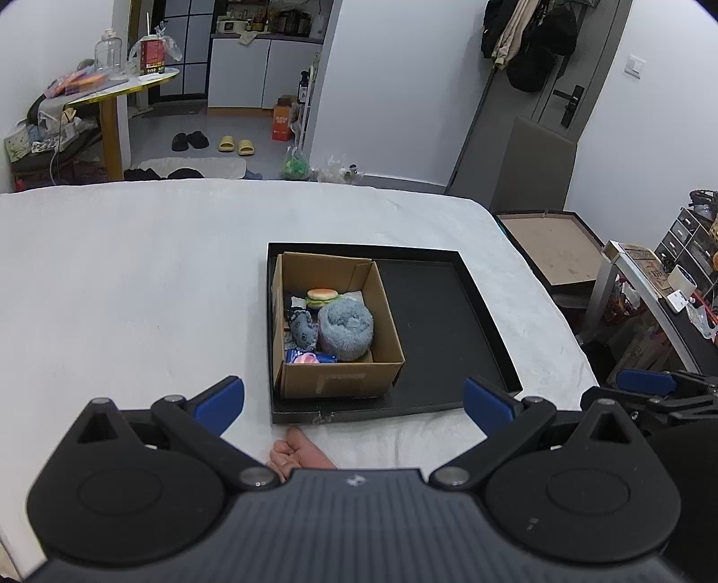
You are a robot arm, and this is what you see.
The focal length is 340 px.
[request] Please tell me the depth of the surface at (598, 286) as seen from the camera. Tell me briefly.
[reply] It's about 67.5cm away.
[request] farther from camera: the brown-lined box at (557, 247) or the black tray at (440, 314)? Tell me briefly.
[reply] The brown-lined box lies farther out.
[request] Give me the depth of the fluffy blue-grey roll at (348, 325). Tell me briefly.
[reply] Roughly 45.1cm.
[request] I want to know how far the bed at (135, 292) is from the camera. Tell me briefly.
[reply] The camera is 49.1cm from the bed at (135, 292).
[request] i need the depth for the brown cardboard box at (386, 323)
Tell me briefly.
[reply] 45.0cm or so.
